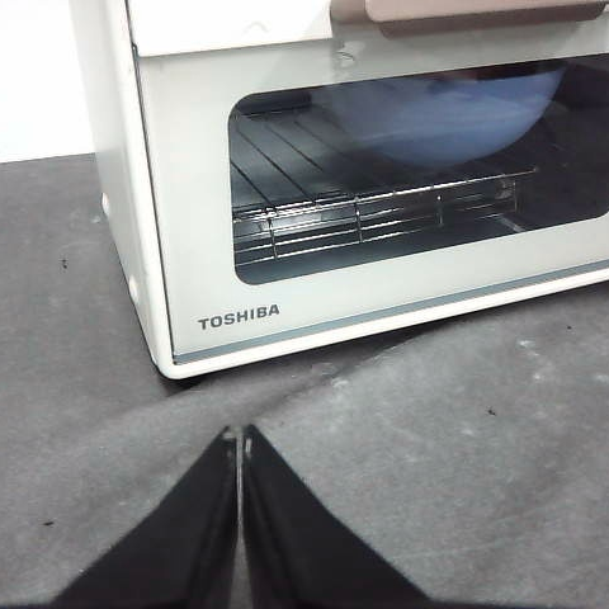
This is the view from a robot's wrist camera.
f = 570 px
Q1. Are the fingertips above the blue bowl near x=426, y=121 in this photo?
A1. no

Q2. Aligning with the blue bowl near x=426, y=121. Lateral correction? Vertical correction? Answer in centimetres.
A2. right: 9.7, then up: 5.5

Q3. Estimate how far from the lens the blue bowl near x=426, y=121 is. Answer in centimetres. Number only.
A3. 30.6

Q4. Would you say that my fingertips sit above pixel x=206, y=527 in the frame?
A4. yes

